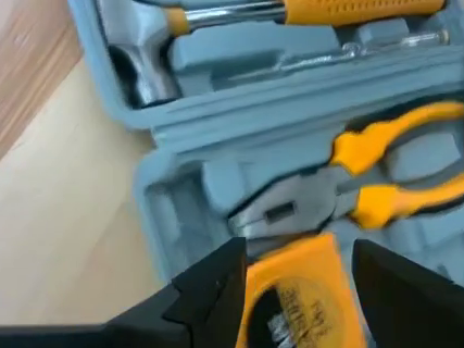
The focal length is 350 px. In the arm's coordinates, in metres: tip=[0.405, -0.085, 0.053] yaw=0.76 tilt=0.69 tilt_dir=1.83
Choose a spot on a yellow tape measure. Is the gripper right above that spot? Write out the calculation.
Yellow tape measure: at (297, 318)
Spot straight below the gripper: (287, 256)
Offset right in the picture ≈ 0.003 m
Offset up in the picture ≈ -0.021 m
Picture right, in the arm's axes = (cos(yaw), sin(yaw)) = (cos(0.76), sin(0.76)) = (0.725, 0.689)
Picture up, in the arm's axes = (-sin(yaw), cos(yaw)) = (-0.689, 0.725)
Move = offset right × picture right + offset up × picture up = 0.003 × (0.725, 0.689) + (-0.021) × (-0.689, 0.725) = (0.017, -0.013) m
New position = tip + move = (0.405, -0.085) + (0.017, -0.013) = (0.422, -0.098) m
Length of the move = √(0.017² + (-0.013)²) = 0.021 m
Lined up (within 0.02 m)? 0.021 ≥ 0.02, so no
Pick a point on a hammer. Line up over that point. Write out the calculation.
Hammer: at (209, 19)
Spot straight below the gripper: (287, 256)
Offset right in the picture ≈ -0.031 m
Offset up in the picture ≈ 0.095 m
Picture right, in the arm's axes = (cos(yaw), sin(yaw)) = (cos(0.76), sin(0.76)) = (0.725, 0.689)
Picture up, in the arm's axes = (-sin(yaw), cos(yaw)) = (-0.689, 0.725)
Move = offset right × picture right + offset up × picture up = -0.031 × (0.725, 0.689) + 0.095 × (-0.689, 0.725) = (-0.088, 0.048) m
New position = tip + move = (0.405, -0.085) + (-0.088, 0.048) = (0.317, -0.037) m
Length of the move = √((-0.088)² + 0.048²) = 0.100 m
Lined up already (within 0.02 m)? 0.100 ≥ 0.02, so no
